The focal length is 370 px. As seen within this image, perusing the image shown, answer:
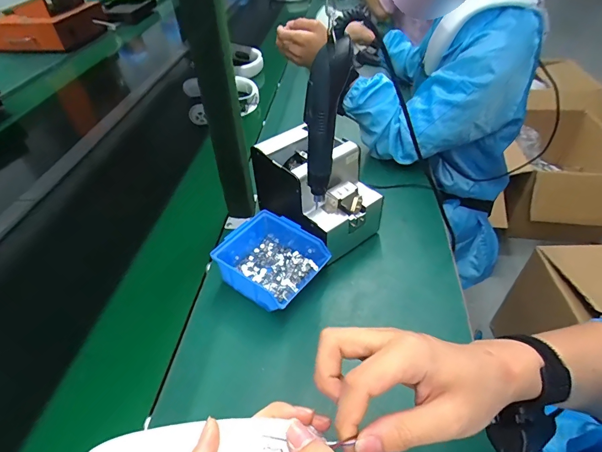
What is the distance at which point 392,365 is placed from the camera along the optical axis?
24.6 cm

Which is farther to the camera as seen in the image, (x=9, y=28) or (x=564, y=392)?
(x=9, y=28)

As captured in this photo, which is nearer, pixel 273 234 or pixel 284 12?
pixel 273 234

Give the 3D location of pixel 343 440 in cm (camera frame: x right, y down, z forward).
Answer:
(2.8, 13.9, 23.8)

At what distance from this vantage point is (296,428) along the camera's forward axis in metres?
0.237

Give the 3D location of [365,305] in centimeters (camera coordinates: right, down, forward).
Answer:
(9.7, 12.0, 54.9)

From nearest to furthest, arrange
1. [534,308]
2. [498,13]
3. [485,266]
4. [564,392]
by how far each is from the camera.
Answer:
[564,392], [498,13], [485,266], [534,308]

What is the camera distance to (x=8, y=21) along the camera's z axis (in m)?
1.562

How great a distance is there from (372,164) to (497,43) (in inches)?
13.30

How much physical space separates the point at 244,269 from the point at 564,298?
45.43 inches

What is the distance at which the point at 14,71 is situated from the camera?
5.461 feet

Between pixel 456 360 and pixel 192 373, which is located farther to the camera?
pixel 192 373

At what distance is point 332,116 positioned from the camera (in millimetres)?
431

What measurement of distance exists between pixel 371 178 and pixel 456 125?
0.770ft

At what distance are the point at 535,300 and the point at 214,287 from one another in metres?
1.185

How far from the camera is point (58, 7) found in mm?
1684

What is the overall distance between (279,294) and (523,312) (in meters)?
1.166

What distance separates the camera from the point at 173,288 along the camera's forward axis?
70.8cm

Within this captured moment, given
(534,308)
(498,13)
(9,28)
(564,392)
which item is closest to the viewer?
(564,392)

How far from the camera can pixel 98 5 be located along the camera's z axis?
1.728 metres

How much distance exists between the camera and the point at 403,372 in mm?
246

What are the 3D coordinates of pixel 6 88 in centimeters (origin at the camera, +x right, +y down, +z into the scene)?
(-135.3, -62.9, 168.1)

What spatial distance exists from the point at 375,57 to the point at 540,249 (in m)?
0.805
